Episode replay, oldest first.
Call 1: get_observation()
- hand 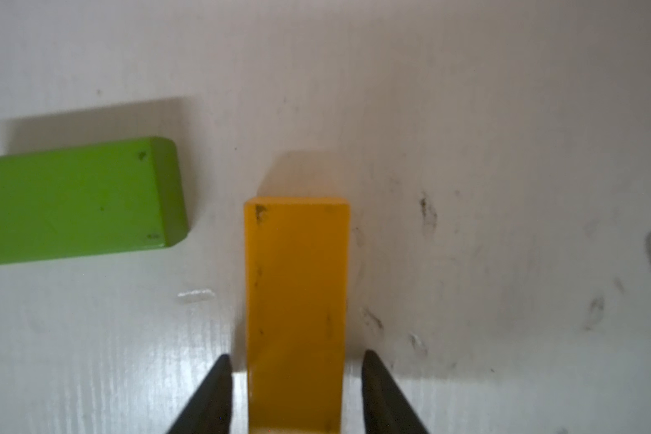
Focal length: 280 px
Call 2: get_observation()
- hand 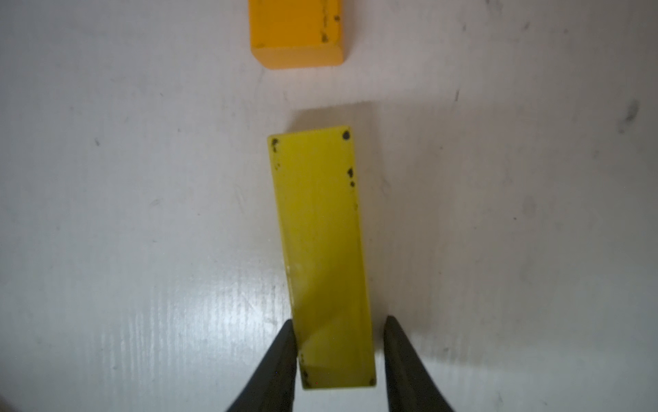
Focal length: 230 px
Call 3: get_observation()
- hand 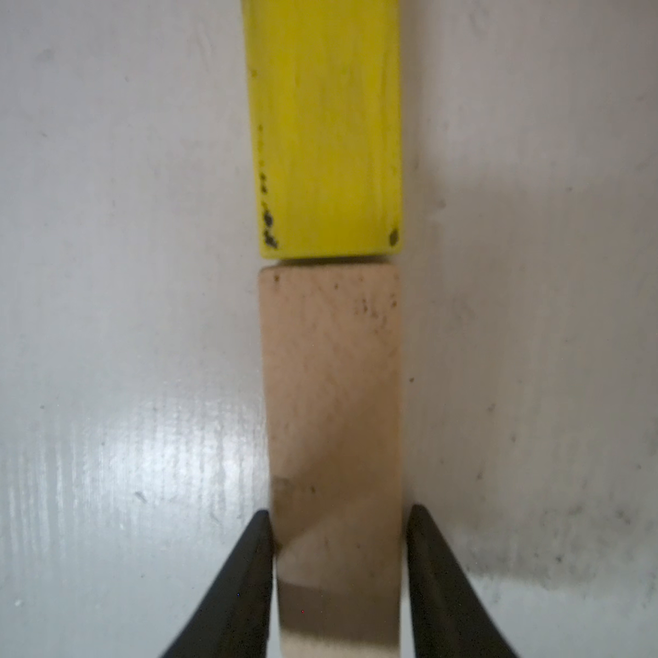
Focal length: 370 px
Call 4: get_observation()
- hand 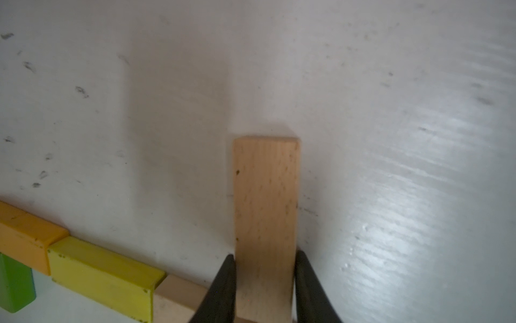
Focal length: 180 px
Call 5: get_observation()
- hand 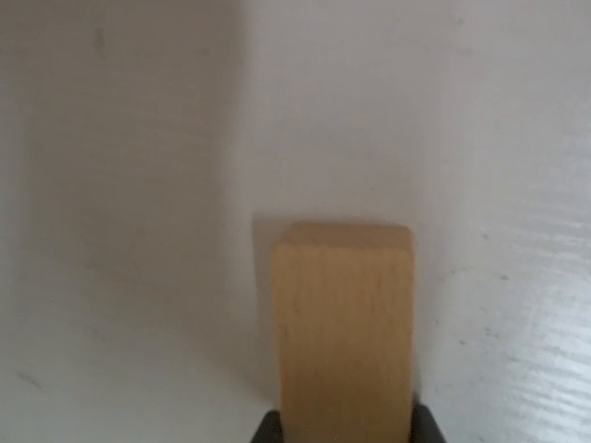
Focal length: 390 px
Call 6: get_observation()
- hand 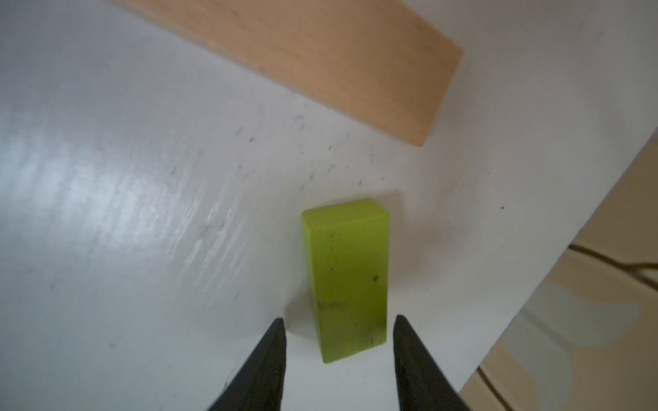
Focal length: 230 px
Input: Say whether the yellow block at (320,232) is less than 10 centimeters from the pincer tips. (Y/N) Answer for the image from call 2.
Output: Y
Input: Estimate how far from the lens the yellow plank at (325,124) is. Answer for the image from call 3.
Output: about 7 centimeters
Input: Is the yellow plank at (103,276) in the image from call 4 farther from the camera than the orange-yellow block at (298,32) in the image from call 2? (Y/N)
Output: Y
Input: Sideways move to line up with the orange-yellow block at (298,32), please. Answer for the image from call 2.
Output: 1 centimeter left
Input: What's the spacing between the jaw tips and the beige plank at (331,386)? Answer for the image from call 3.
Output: about 4 centimeters
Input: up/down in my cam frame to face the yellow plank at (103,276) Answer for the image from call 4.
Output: down
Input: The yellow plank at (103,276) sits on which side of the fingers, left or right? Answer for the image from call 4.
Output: left
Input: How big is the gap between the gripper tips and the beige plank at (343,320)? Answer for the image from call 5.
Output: about 4 centimeters
